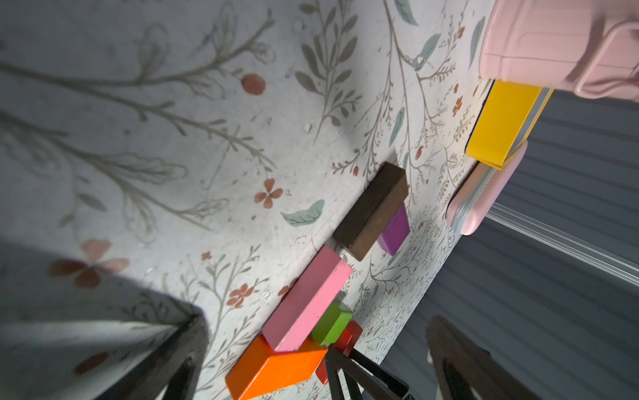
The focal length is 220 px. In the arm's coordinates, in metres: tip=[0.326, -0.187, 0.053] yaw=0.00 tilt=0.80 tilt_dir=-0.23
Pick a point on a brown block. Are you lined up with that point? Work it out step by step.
Brown block: at (376, 207)
Going straight down, the gripper lands at: (270, 273)
Gap right in the image ≈ 0.069 m
Gap up in the image ≈ 0.012 m
Image right, in the arm's axes = (cos(yaw), sin(yaw)) = (cos(0.00), sin(0.00)) = (1.000, 0.000)
Image up, in the arm's axes = (-sin(yaw), cos(yaw)) = (0.000, 1.000)
Move = gap right · image right + gap up · image up = 0.069 · (1.000, 0.000) + 0.012 · (0.000, 1.000) = (0.069, 0.012) m
Goal = tip + move = (0.326, -0.187) + (0.069, 0.012) = (0.395, -0.175) m
Length of the move = √(0.069² + 0.012²) = 0.070 m
Lined up (within 0.02 m)? 0.070 ≥ 0.02, so no
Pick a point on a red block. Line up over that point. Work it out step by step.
Red block: at (351, 334)
Going straight down, the gripper lands at: (270, 273)
Gap right in the image ≈ 0.068 m
Gap up in the image ≈ -0.145 m
Image right, in the arm's axes = (cos(yaw), sin(yaw)) = (cos(0.00), sin(0.00)) = (1.000, 0.000)
Image up, in the arm's axes = (-sin(yaw), cos(yaw)) = (0.000, 1.000)
Move = gap right · image right + gap up · image up = 0.068 · (1.000, 0.000) + (-0.145) · (0.000, 1.000) = (0.068, -0.145) m
Goal = tip + move = (0.326, -0.187) + (0.068, -0.145) = (0.394, -0.332) m
Length of the move = √(0.068² + (-0.145)²) = 0.160 m
Lined up before moving (within 0.02 m)? 0.160 ≥ 0.02, so no
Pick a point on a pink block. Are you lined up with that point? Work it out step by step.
Pink block: at (287, 328)
Going straight down, the gripper lands at: (270, 273)
Gap right in the image ≈ -0.003 m
Gap up in the image ≈ -0.032 m
Image right, in the arm's axes = (cos(yaw), sin(yaw)) = (cos(0.00), sin(0.00)) = (1.000, 0.000)
Image up, in the arm's axes = (-sin(yaw), cos(yaw)) = (0.000, 1.000)
Move = gap right · image right + gap up · image up = -0.003 · (1.000, 0.000) + (-0.032) · (0.000, 1.000) = (-0.003, -0.032) m
Goal = tip + move = (0.326, -0.187) + (-0.003, -0.032) = (0.323, -0.219) m
Length of the move = √((-0.003)² + (-0.032)²) = 0.032 m
Lined up (within 0.02 m)? 0.032 ≥ 0.02, so no
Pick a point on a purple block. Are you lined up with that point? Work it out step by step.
Purple block: at (396, 232)
Going straight down, the gripper lands at: (270, 273)
Gap right in the image ≈ 0.105 m
Gap up in the image ≈ -0.031 m, after correcting for the viewing angle (in raw pixels, the point is above the landing spot)
Image right, in the arm's axes = (cos(yaw), sin(yaw)) = (cos(0.00), sin(0.00)) = (1.000, 0.000)
Image up, in the arm's axes = (-sin(yaw), cos(yaw)) = (0.000, 1.000)
Move = gap right · image right + gap up · image up = 0.105 · (1.000, 0.000) + (-0.031) · (0.000, 1.000) = (0.105, -0.031) m
Goal = tip + move = (0.326, -0.187) + (0.105, -0.031) = (0.431, -0.218) m
Length of the move = √(0.105² + (-0.031)²) = 0.109 m
Lined up (within 0.02 m)? 0.109 ≥ 0.02, so no
